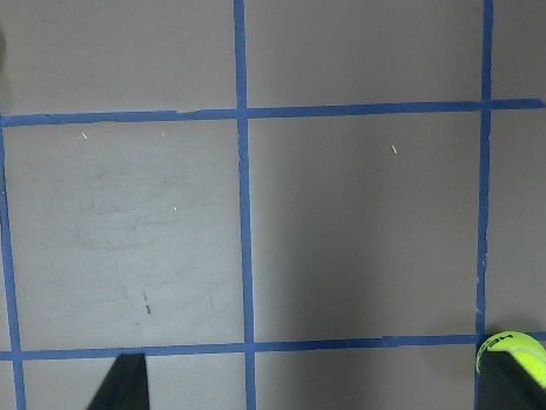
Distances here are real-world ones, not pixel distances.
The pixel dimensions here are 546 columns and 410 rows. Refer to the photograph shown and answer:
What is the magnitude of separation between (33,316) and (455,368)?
1.432 feet

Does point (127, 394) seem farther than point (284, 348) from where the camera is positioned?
No

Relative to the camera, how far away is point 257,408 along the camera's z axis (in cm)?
56.5

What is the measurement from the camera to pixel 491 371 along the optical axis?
133 mm

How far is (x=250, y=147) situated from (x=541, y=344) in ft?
1.190

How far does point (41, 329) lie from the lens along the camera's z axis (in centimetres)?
55.4

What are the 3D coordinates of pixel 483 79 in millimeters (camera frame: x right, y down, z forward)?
(205, -122, 541)

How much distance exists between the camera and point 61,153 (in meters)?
0.540

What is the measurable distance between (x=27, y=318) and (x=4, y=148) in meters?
0.172

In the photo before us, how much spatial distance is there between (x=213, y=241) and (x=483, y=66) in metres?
0.315

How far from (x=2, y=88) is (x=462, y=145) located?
1.476ft

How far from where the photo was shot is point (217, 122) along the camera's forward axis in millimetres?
540

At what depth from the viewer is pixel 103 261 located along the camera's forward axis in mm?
549

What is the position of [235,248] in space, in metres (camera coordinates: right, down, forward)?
(-0.038, 0.044, 0.551)

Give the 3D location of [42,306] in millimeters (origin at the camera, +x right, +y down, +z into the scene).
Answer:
(-233, 102, 552)

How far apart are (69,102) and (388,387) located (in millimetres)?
429

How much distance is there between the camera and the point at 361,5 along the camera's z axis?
533 mm

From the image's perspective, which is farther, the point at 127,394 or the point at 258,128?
the point at 258,128

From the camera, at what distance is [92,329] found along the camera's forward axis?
555 millimetres

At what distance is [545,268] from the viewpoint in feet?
1.828

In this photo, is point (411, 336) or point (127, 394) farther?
point (411, 336)
